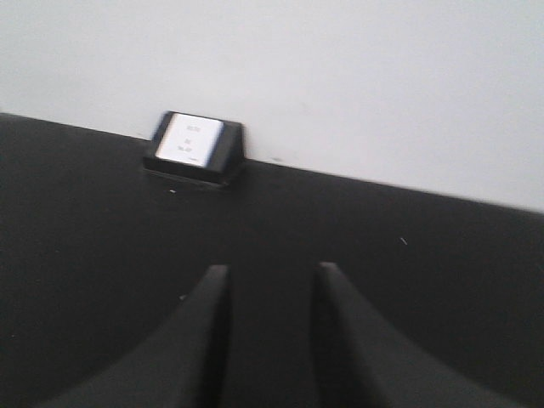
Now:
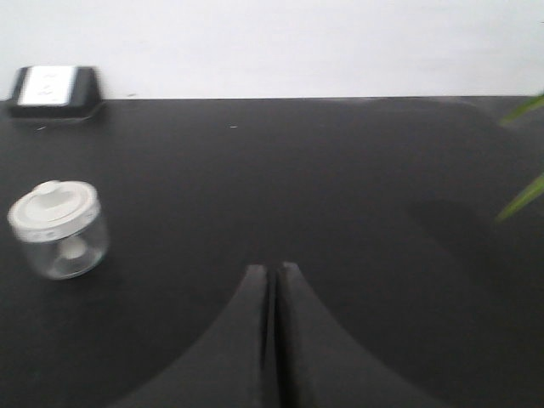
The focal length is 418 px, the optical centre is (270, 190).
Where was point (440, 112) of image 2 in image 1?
out of view
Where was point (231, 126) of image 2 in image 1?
[398, 236]
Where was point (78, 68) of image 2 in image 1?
[224, 124]
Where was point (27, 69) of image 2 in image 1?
[172, 115]
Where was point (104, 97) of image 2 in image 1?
[247, 157]
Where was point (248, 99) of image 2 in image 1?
[422, 191]
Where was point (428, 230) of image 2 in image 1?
out of view
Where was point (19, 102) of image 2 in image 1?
[158, 154]
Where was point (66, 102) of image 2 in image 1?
[205, 164]
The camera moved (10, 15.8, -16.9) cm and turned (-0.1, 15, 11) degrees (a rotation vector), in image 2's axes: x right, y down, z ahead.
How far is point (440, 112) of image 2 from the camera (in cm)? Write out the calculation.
Same point in image 1: out of view, so can't triangulate
Depth by eye ≈ 79.4 cm
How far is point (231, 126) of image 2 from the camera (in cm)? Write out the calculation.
Same point in image 1: (398, 236)
Lens distortion: small
With the camera's turn undone = (398, 236) rotated by (0.1, -15, -11) degrees = (291, 219)
Parallax in y = 219 - 126 = 93 px
Pixels from centre = 219 - 190 = 29 px
Depth = (focal length × move down - pixels from centre × move ahead) / parallax = (418 × 15.8 - 29 × (-16.9)) / 93 = (6604.4 - (-490.1)) / 93 = 7094.5 / 93 = 76.3 cm
